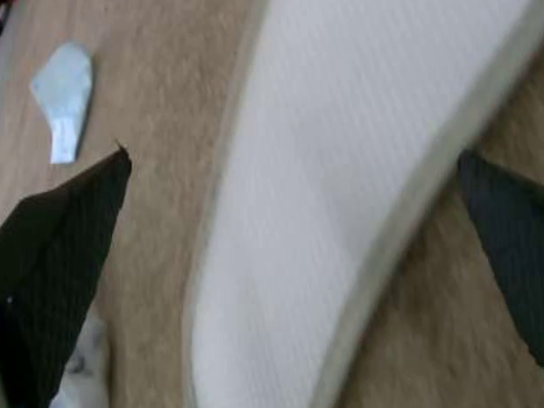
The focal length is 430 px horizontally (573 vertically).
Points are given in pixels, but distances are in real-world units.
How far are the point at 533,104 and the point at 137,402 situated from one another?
9.59 inches

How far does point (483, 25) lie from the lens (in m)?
0.129

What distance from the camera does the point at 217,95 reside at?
279 millimetres

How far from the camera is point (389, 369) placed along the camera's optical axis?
153 mm

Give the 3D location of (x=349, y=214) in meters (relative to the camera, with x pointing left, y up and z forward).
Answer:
(-0.026, -0.002, 0.145)

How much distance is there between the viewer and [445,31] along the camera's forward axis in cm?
13.4

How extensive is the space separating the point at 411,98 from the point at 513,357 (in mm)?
65

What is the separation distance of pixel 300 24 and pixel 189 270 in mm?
139

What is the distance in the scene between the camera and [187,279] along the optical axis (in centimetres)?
25.8

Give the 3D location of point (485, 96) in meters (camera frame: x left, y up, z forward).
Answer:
(-0.065, 0.025, 0.130)

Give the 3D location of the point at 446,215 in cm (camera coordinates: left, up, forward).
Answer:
(-6.0, -0.3, 14.9)

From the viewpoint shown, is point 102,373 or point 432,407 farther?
point 102,373

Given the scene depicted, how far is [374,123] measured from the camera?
14.3 cm

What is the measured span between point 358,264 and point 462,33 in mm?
64

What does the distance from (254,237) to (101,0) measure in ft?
1.671

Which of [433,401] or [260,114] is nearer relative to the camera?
[433,401]

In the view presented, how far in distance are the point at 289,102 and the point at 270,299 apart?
0.058 meters

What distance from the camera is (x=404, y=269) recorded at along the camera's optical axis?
0.513ft

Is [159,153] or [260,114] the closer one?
[260,114]

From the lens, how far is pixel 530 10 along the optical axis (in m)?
0.125

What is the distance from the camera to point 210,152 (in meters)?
0.270

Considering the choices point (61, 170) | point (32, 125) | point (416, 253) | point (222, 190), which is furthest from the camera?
point (32, 125)

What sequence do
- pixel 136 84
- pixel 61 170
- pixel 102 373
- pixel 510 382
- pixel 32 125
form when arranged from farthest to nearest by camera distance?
1. pixel 32 125
2. pixel 61 170
3. pixel 136 84
4. pixel 102 373
5. pixel 510 382
